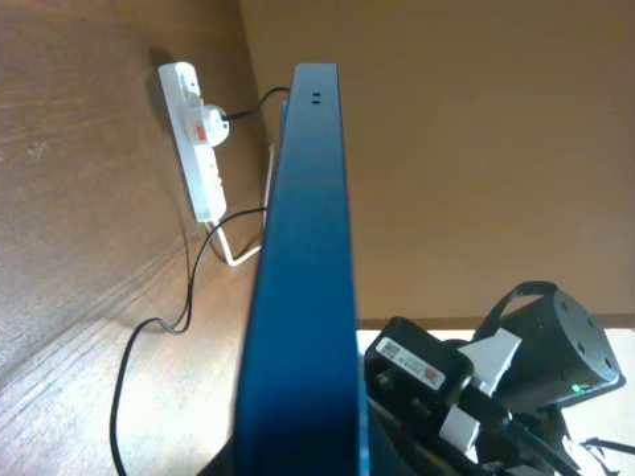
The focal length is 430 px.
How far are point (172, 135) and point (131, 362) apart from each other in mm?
281

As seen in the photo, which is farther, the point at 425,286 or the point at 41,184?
the point at 425,286

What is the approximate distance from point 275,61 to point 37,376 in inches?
28.88

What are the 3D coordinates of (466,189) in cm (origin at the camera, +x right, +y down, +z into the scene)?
(31.0, -10.1, 89.0)

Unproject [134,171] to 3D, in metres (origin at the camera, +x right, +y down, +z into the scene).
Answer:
(-0.196, -0.071, 0.460)

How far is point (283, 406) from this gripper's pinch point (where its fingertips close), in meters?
0.04

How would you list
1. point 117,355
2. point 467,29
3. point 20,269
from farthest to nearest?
1. point 467,29
2. point 117,355
3. point 20,269

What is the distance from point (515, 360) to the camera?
0.24 metres

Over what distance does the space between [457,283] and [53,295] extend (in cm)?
81.0

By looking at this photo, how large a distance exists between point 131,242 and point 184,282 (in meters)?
0.11

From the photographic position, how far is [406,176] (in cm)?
90.0

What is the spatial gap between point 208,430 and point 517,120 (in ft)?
2.53

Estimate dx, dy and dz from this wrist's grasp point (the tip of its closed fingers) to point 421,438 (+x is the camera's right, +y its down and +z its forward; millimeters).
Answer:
(52, 67, 120)

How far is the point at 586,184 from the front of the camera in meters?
0.85

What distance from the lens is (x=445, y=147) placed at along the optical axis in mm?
871

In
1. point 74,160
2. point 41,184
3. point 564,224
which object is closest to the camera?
point 41,184

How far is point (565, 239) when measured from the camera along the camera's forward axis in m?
0.89

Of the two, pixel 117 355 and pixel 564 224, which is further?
pixel 564 224

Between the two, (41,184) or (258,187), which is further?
(258,187)

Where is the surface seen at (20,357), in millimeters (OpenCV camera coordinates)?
(-212, 85, 305)

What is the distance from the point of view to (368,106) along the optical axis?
2.853 feet

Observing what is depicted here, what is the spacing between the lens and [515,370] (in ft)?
0.80

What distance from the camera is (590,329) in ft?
0.83

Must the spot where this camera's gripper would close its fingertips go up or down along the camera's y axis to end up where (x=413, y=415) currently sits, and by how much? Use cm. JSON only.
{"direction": "down", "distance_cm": 5.3}

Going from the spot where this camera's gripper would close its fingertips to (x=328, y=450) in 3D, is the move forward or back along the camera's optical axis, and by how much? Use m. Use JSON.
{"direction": "back", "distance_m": 0.040}

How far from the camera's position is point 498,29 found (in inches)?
31.30

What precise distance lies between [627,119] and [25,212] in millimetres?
969
